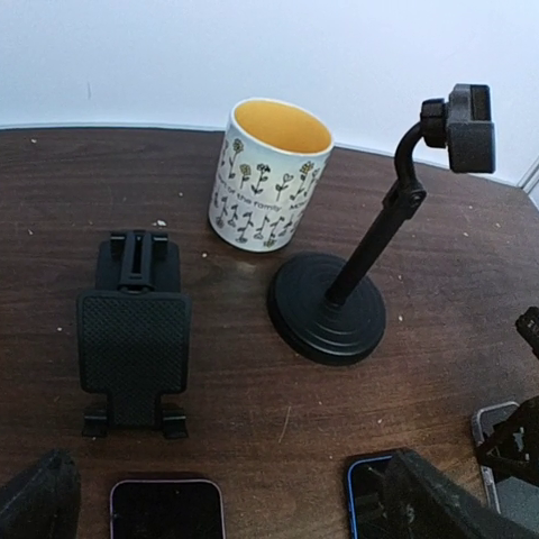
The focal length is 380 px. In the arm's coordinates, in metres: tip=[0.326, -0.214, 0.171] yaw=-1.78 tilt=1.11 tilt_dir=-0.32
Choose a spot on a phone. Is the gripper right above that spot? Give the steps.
Phone: at (149, 510)
Going straight down, the gripper lands at: (182, 510)
Gap right in the image ≈ -0.021 m
Gap up in the image ≈ -0.001 m
Image right, in the arm's axes = (cos(yaw), sin(yaw)) = (cos(-1.78), sin(-1.78)) = (-0.208, -0.978)
Image up, in the arm's axes = (-sin(yaw), cos(yaw)) = (0.978, -0.208)
Move = gap right * image right + gap up * image up = -0.021 * (-0.208, -0.978) + (-0.001) * (0.978, -0.208) = (0.003, 0.021) m
New position = tip + move = (0.326, -0.214) + (0.003, 0.021) = (0.329, -0.193) m
Length of the move = sqrt(0.003^2 + 0.021^2) = 0.021 m
Lined up (within 0.02 m)? 0.021 >= 0.02, so no
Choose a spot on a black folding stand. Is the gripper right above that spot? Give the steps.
Black folding stand: at (329, 317)
Going straight down, the gripper lands at: (182, 510)
Gap right in the image ≈ 0.112 m
Gap up in the image ≈ 0.153 m
Image right, in the arm's axes = (cos(yaw), sin(yaw)) = (cos(-1.78), sin(-1.78)) = (-0.208, -0.978)
Image up, in the arm's axes = (-sin(yaw), cos(yaw)) = (0.978, -0.208)
Move = gap right * image right + gap up * image up = 0.112 * (-0.208, -0.978) + 0.153 * (0.978, -0.208) = (0.126, -0.141) m
New position = tip + move = (0.326, -0.214) + (0.126, -0.141) = (0.452, -0.355) m
Length of the move = sqrt(0.126^2 + (-0.141)^2) = 0.189 m
Lined up (within 0.02 m)? 0.189 >= 0.02, so no
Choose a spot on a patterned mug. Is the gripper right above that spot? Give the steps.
Patterned mug: at (298, 139)
Going straight down, the gripper lands at: (182, 510)
Gap right in the image ≈ 0.072 m
Gap up in the image ≈ 0.284 m
Image right, in the arm's axes = (cos(yaw), sin(yaw)) = (cos(-1.78), sin(-1.78)) = (-0.208, -0.978)
Image up, in the arm's axes = (-sin(yaw), cos(yaw)) = (0.978, -0.208)
Move = gap right * image right + gap up * image up = 0.072 * (-0.208, -0.978) + 0.284 * (0.978, -0.208) = (0.263, -0.129) m
New position = tip + move = (0.326, -0.214) + (0.263, -0.129) = (0.589, -0.343) m
Length of the move = sqrt(0.263^2 + (-0.129)^2) = 0.293 m
Lined up (within 0.02 m)? 0.293 >= 0.02, so no
